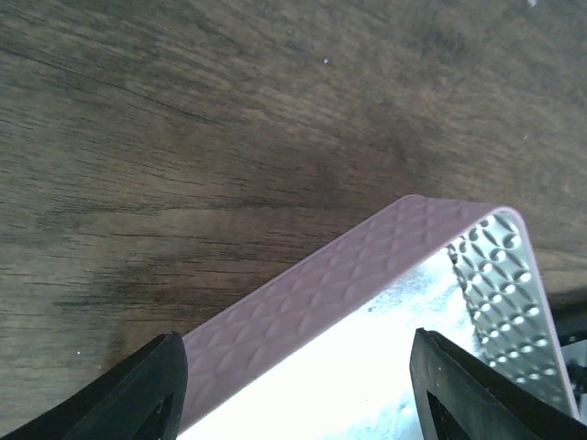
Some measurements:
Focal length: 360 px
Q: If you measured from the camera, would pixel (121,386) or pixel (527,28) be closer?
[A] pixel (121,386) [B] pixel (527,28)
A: A
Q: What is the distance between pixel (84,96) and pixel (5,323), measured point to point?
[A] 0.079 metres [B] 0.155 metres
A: A
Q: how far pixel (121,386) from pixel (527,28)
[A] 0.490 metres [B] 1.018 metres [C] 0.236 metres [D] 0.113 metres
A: C
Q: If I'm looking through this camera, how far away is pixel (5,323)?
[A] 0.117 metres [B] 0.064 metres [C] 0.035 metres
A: A
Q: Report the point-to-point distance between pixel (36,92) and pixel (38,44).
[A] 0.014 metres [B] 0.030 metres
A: A
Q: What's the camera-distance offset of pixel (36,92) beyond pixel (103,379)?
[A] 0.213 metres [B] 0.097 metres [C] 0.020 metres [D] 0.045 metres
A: D
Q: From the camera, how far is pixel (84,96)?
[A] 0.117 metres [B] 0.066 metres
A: A
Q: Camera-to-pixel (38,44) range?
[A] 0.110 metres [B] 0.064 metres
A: A
